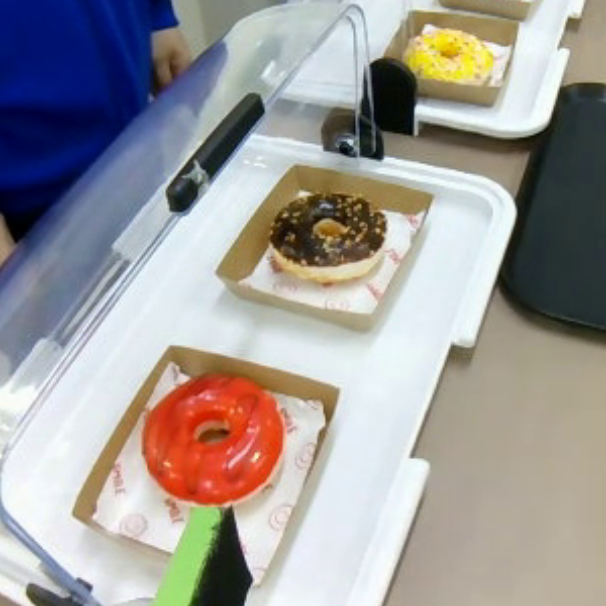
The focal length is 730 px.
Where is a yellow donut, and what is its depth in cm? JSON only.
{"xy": [449, 57], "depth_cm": 75.1}
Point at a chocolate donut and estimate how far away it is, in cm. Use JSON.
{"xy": [328, 235], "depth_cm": 58.1}
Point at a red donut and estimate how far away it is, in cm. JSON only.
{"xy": [215, 433], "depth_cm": 45.9}
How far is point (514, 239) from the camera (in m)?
0.603
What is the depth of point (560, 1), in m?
0.895
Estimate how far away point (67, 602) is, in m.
0.354
